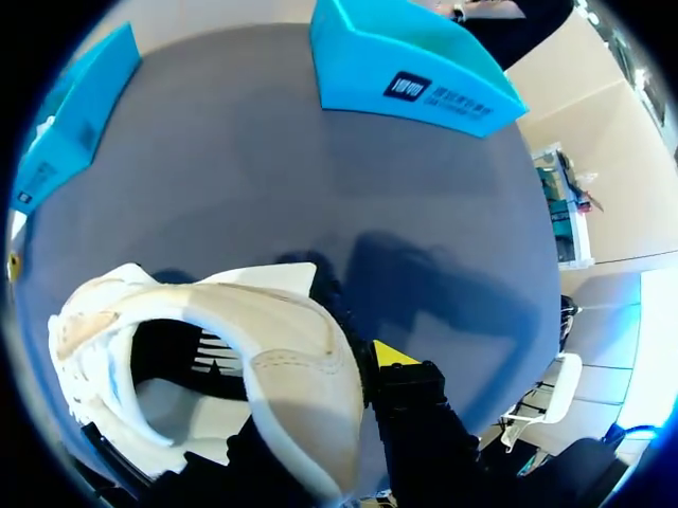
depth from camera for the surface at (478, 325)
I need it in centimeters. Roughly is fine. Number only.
32
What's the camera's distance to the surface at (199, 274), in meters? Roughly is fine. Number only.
0.20
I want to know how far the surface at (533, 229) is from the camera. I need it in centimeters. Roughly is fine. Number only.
42
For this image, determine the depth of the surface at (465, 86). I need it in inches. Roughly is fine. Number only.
9
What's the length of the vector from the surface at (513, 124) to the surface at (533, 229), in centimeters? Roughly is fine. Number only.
37
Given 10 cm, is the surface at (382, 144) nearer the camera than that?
no
